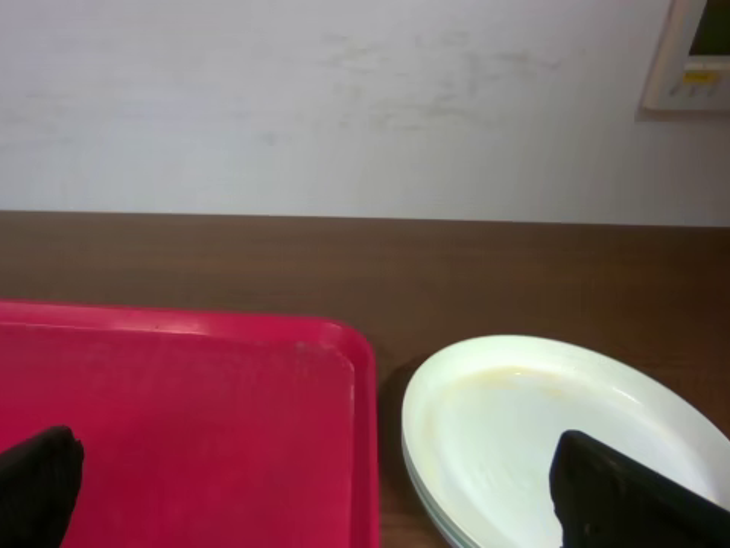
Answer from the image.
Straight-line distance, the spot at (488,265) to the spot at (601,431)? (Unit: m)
0.242 m.
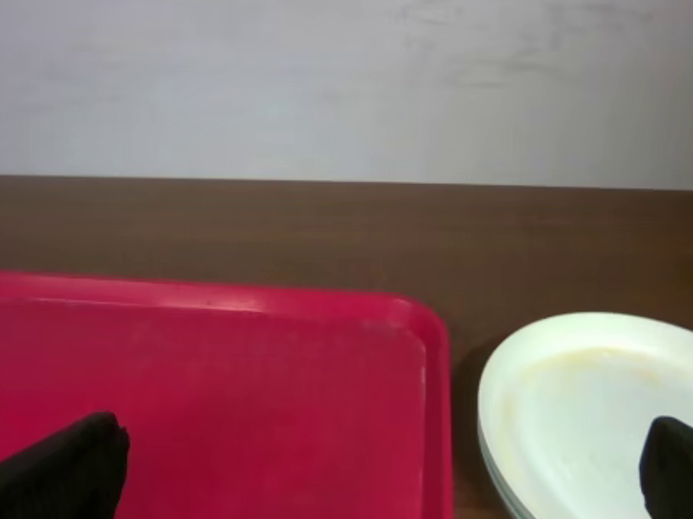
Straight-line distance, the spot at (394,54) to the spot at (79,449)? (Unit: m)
0.547 m.
